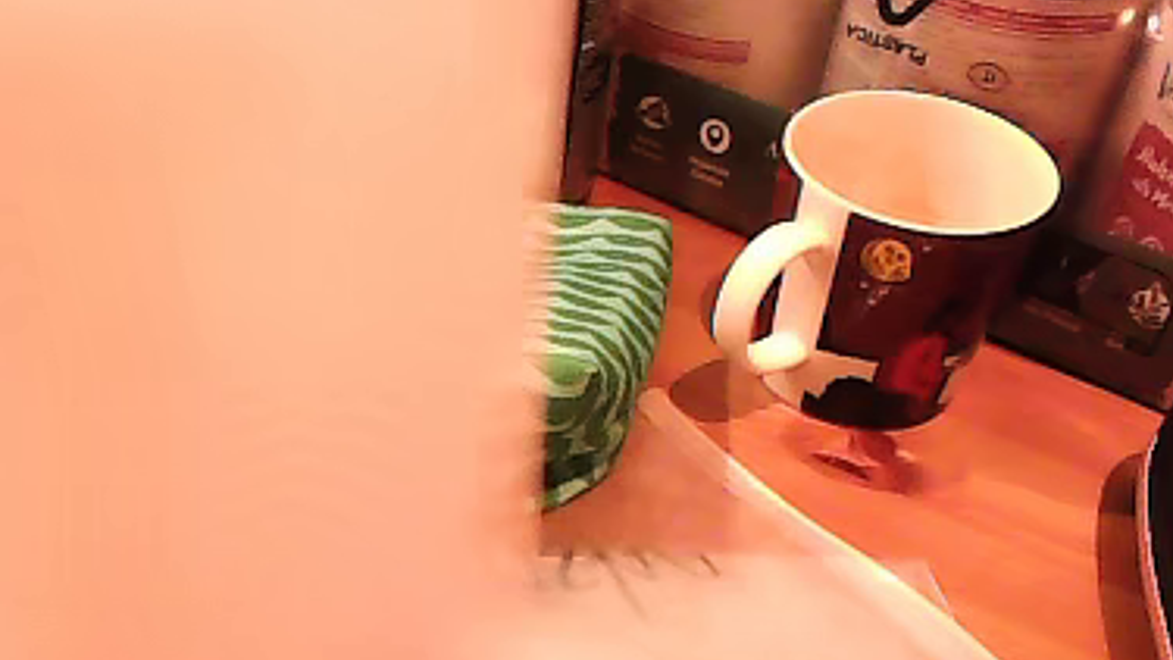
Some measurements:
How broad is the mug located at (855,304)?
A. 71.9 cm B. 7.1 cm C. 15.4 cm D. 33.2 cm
B
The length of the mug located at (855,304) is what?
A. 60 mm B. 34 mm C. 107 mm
C
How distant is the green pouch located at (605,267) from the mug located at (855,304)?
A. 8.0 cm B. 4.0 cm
A
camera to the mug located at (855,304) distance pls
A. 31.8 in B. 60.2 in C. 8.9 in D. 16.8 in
D
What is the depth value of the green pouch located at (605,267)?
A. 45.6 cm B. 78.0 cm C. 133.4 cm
A
